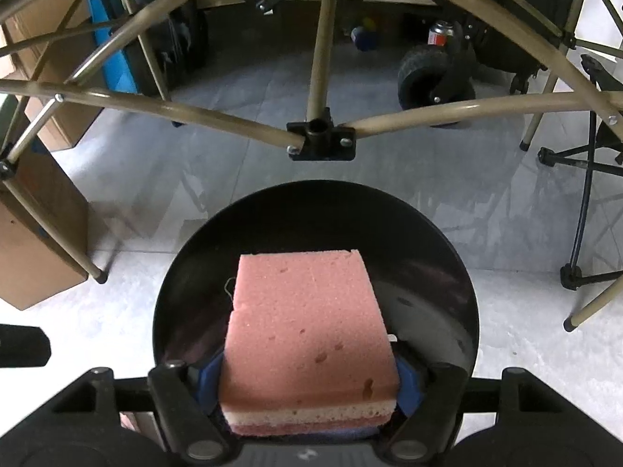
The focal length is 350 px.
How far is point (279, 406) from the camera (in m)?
0.11
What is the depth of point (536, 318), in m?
0.47
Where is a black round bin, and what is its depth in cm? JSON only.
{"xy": [439, 257], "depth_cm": 24.6}
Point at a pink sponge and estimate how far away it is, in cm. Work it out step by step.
Location: (306, 331)
Endpoints: (224, 347), (389, 339)
Size in the image = sqrt((389 - 224)^2 + (347 - 339)^2) = 165 px
Actual size ≈ 6.3 cm
Depth = focal length * actual size / size in the image = 350 * 6.3 / 165 = 13.4 cm
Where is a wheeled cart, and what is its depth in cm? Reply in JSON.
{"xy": [439, 75], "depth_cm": 57.8}
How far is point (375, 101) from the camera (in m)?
0.74
